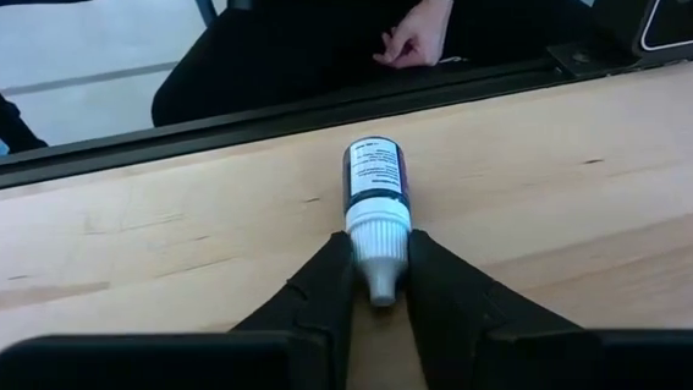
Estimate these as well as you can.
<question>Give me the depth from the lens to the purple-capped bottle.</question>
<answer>This image doesn't seem to have a purple-capped bottle in it.</answer>
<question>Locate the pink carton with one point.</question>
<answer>I don't see a pink carton.</answer>
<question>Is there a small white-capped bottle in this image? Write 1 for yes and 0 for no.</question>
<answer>1</answer>
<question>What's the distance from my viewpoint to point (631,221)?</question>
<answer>Approx. 0.115 m</answer>
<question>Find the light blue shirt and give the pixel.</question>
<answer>I don't see a light blue shirt.</answer>
